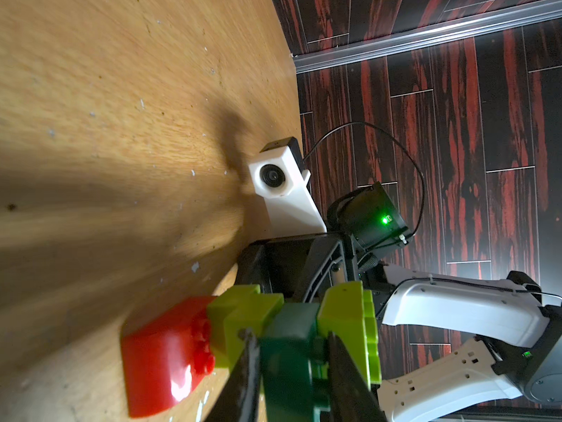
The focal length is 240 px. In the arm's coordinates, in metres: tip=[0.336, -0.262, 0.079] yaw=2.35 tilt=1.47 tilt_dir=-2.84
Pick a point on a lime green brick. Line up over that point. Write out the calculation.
Lime green brick: at (233, 301)
Going straight down, the gripper lands at: (169, 351)
Offset right in the image ≈ 0.019 m
Offset up in the image ≈ 0.025 m
Image right, in the arm's axes = (cos(yaw), sin(yaw)) = (cos(2.35), sin(2.35)) = (-0.703, 0.711)
Image up, in the arm's axes = (-sin(yaw), cos(yaw)) = (-0.711, -0.703)
Move = offset right · image right + offset up · image up = 0.019 · (-0.703, 0.711) + 0.025 · (-0.711, -0.703) = (-0.031, -0.004) m
Goal = tip + move = (0.336, -0.262) + (-0.031, -0.004) = (0.305, -0.266) m
Distance to move = √((-0.031)² + (-0.004)²) = 0.031 m
Lined up to begin with (within 0.02 m)? 0.031 ≥ 0.02, so no
